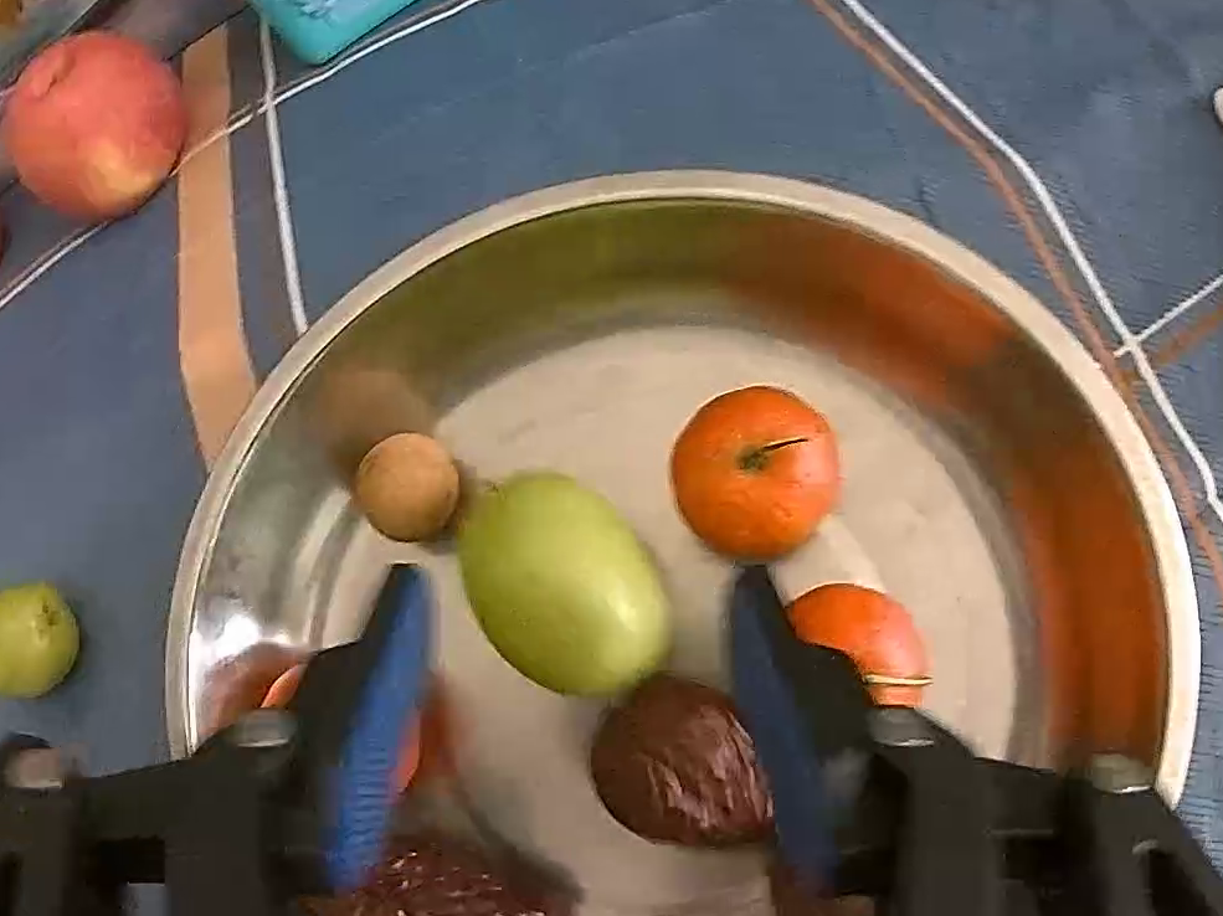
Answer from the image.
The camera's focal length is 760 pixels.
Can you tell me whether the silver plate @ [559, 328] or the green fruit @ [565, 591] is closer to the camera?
the green fruit
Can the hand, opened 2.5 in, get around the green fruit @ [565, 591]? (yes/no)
yes
